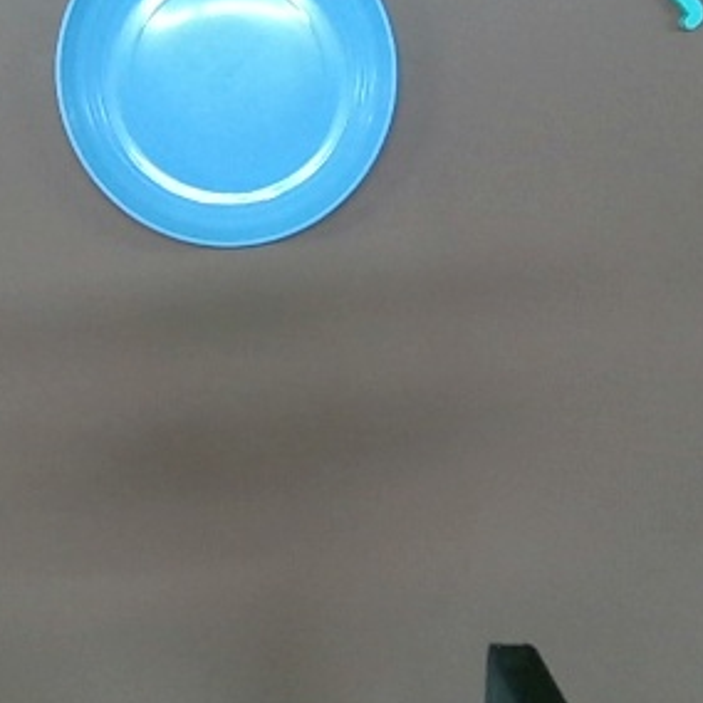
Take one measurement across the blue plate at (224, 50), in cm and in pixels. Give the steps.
Actual size ~ 19.6 cm
Edges: (58, 73), (394, 73)
Apparent size = 394 - 58 = 336 px
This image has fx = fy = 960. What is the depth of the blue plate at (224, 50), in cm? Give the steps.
Depth = focal length * actual size / apparent size = 960 * 19.6 / 336 = 56.0 cm
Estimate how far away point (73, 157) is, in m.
0.59
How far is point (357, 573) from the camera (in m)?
0.65
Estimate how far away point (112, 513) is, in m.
0.64
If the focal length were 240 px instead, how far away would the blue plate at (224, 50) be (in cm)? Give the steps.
Depth = focal length * actual size / apparent size = 240 * 19.6 / 336 = 14.0 cm
